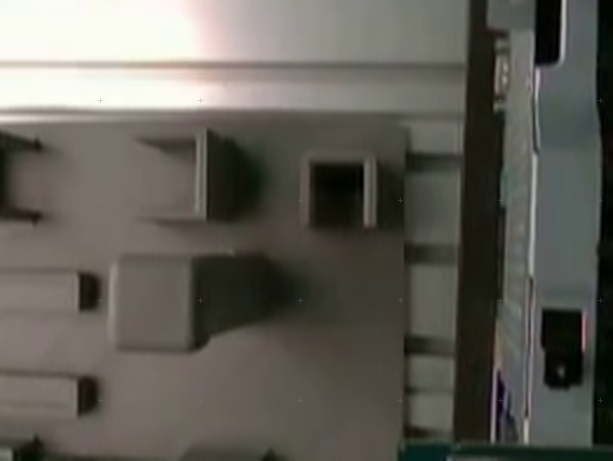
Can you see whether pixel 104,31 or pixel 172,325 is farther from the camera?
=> pixel 104,31
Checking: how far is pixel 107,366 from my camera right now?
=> I'd say 42.1 cm.
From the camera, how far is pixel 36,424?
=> Close to 42.4 cm.
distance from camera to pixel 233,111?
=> The depth is 41.7 cm.
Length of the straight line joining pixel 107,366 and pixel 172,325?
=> Close to 15.6 cm.
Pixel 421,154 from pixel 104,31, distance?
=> Approximately 15.7 cm.
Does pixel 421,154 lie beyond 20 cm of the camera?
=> Yes
